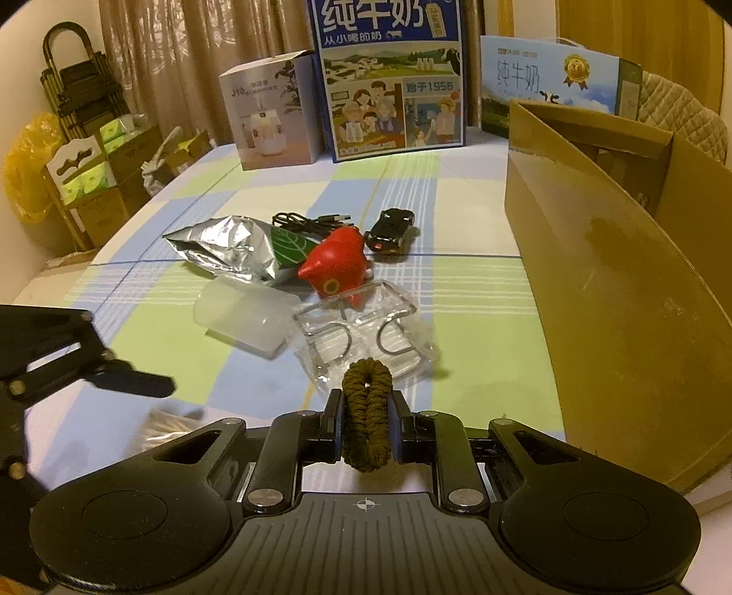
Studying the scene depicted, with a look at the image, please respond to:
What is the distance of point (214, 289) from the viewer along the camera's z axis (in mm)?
248

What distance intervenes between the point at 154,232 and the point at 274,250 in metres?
0.28

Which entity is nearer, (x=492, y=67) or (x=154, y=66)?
(x=492, y=67)

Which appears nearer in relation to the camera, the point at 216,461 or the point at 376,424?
the point at 216,461

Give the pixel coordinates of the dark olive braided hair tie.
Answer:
[367, 414]

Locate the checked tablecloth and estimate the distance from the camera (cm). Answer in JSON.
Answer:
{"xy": [476, 284], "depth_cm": 26.7}

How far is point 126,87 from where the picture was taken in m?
1.22

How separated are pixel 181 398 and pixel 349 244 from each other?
0.17m

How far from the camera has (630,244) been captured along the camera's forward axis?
0.10 meters

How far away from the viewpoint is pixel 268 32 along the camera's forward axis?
1.02 metres

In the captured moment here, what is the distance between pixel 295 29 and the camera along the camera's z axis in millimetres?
1033

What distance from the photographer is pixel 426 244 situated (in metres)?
0.31

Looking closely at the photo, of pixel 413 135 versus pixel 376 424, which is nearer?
pixel 376 424

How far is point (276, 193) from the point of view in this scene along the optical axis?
43.7 cm

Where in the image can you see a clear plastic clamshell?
[366,334]

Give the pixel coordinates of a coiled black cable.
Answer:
[311, 224]

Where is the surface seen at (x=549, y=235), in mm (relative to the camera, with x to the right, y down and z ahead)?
(121, -54, 199)

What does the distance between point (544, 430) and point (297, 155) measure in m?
0.50

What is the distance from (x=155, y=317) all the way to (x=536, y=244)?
33.6 cm

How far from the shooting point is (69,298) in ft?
1.10

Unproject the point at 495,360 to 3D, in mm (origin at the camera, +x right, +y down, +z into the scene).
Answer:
(84, 28, 211)

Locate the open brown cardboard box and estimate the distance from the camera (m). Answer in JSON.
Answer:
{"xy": [609, 293], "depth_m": 0.119}

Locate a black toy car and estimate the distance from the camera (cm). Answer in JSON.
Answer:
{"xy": [391, 227], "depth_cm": 30.4}
